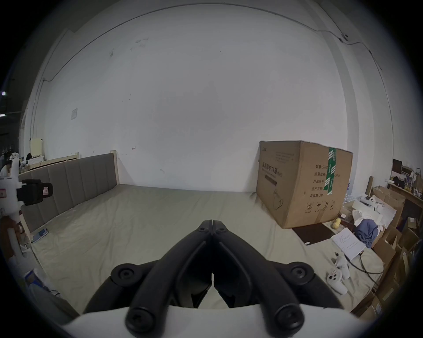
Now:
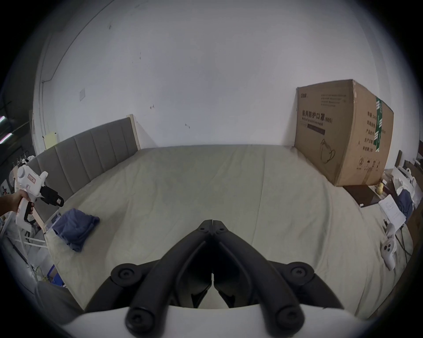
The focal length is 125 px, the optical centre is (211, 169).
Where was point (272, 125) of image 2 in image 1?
[236, 175]
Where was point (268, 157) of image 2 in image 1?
[227, 204]
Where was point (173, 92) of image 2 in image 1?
[153, 138]
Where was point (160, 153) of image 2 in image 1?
[136, 192]
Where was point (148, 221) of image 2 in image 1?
[126, 250]
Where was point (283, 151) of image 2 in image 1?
[243, 197]
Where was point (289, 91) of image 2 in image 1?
[253, 144]
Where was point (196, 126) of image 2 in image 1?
[170, 172]
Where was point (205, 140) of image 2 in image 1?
[176, 184]
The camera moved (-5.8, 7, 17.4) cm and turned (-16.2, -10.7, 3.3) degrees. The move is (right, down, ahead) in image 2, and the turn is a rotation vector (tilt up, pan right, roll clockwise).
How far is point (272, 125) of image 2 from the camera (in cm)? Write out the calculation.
In image 1: (236, 175)
Lens distortion: too large to triangulate
Estimated depth ≈ 90.7 cm
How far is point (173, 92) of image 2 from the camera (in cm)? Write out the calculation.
In image 1: (153, 138)
Lens distortion: too large to triangulate
Estimated depth ≈ 90.9 cm
